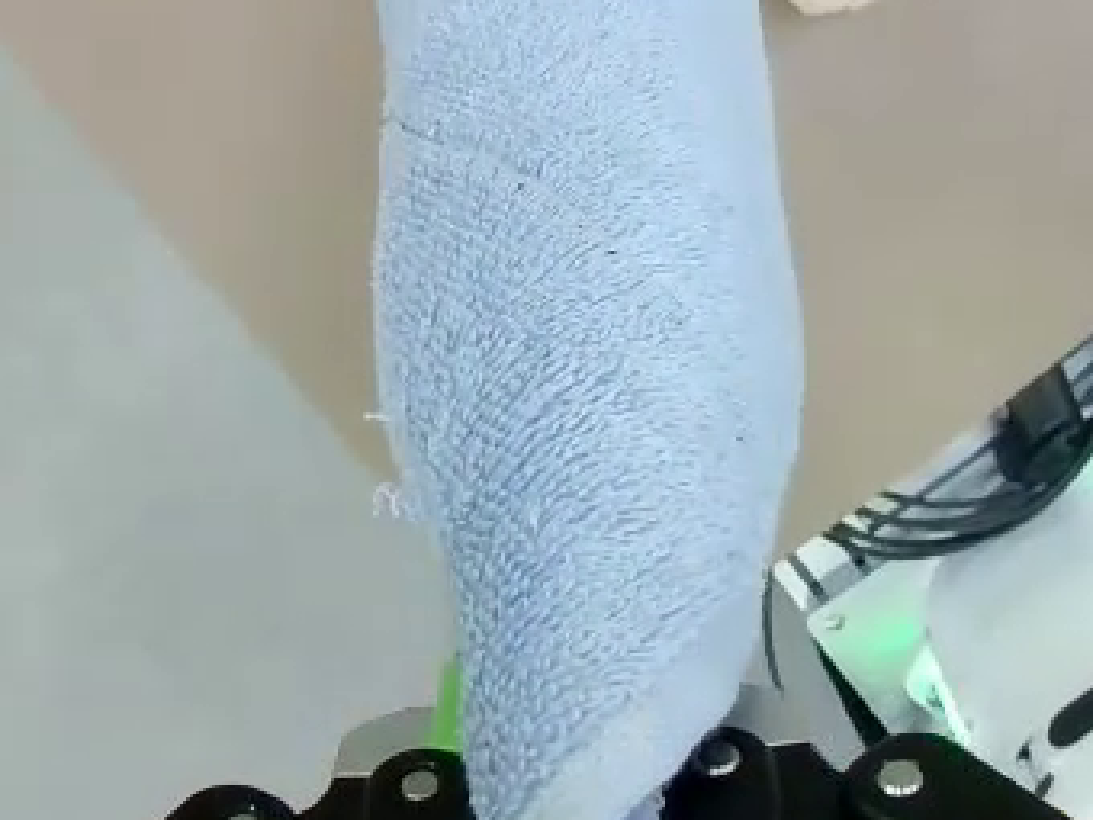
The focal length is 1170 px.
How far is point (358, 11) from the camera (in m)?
0.44
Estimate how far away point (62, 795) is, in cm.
169.3
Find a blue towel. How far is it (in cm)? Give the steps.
Position in the image: (583, 265)
Opposite edges: (376, 324), (797, 307)
Size in the image = sqrt((797 - 376)^2 + (324 - 307)^2) = 421 px
Actual size: about 5.0 cm
Depth = focal length * actual size / size in the image = 1170 * 5.0 / 421 = 13.9 cm
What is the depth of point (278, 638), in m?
1.54
